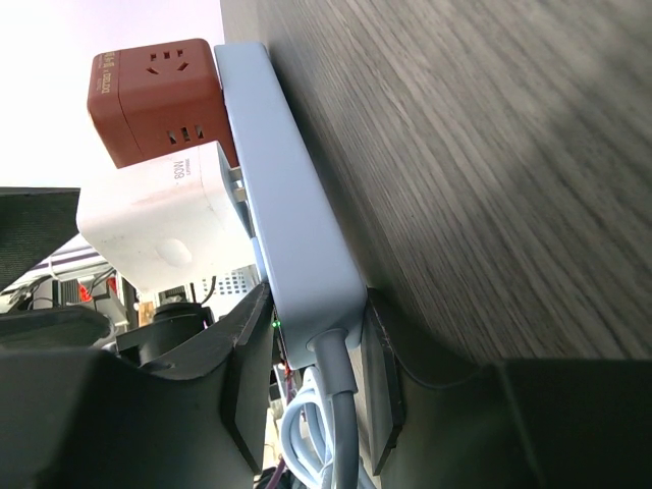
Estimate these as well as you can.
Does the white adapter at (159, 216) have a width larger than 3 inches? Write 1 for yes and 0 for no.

0

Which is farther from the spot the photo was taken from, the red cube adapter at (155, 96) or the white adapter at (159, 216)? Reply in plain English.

Looking at the red cube adapter at (155, 96) and the white adapter at (159, 216), the one further back is the red cube adapter.

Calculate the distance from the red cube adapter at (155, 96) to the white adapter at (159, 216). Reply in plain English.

The distance separating the red cube adapter at (155, 96) and the white adapter at (159, 216) is roughly 63 millimetres.

